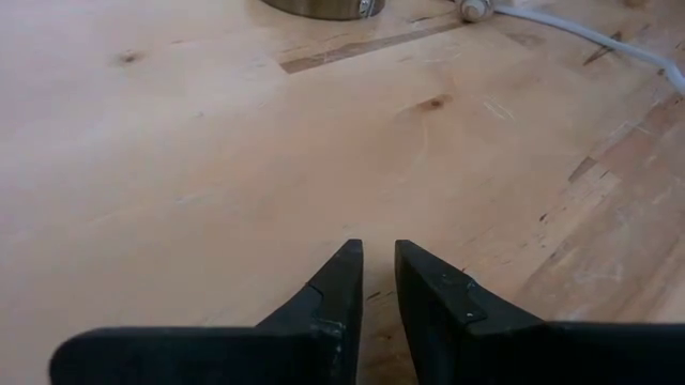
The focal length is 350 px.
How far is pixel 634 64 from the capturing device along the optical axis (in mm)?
257

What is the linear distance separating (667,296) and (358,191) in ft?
0.433

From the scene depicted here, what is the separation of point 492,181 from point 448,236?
42mm

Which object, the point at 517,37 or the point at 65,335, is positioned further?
the point at 517,37

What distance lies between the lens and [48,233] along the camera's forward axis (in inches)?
4.05

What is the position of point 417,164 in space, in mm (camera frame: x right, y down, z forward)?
(32, -14, 153)

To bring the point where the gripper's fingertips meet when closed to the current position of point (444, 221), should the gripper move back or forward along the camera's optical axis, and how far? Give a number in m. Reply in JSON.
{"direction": "forward", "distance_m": 0.028}

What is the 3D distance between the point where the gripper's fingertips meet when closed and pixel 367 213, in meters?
0.026

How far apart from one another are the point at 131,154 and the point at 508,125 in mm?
176

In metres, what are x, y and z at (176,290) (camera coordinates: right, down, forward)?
(-0.050, 0.028, 0.101)

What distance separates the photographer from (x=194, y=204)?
0.119 metres

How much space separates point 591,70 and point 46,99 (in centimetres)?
31.0

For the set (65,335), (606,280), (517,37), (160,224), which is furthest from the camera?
(517,37)

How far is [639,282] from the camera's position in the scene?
14.0cm

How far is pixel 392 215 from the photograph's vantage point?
134 millimetres

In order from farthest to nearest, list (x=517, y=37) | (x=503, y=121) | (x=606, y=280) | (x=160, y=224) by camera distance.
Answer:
1. (x=517, y=37)
2. (x=503, y=121)
3. (x=606, y=280)
4. (x=160, y=224)

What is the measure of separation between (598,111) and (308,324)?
0.234 m

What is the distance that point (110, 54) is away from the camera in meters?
0.153

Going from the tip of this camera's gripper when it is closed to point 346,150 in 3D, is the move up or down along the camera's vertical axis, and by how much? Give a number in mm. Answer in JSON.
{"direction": "up", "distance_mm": 39}

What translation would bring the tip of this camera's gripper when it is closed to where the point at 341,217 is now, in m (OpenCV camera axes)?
(-0.011, -0.011, 0.019)

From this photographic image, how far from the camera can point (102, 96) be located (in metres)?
0.138

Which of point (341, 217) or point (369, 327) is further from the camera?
point (341, 217)

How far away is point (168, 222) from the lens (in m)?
0.113

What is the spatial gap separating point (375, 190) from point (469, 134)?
6.6cm

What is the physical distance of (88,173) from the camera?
117 mm

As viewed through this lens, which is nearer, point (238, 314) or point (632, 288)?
point (238, 314)

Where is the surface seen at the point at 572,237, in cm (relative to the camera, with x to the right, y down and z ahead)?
(9.7, 1.8, 14.6)
